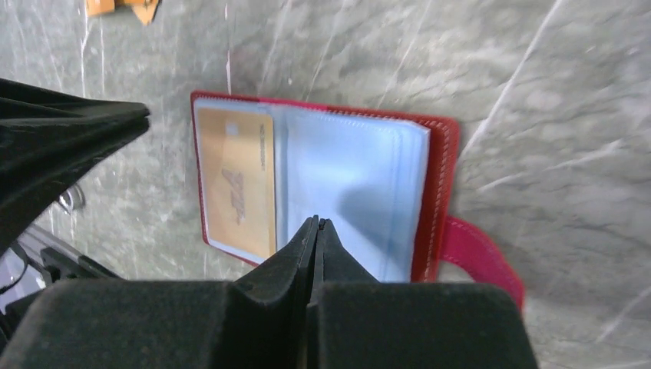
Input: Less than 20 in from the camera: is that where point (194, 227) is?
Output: Yes.
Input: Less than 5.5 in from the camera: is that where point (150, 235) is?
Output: No.
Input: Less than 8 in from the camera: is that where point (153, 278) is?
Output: No.
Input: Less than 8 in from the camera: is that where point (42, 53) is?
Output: No.
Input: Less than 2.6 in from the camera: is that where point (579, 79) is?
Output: No.
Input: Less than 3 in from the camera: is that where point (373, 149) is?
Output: No.
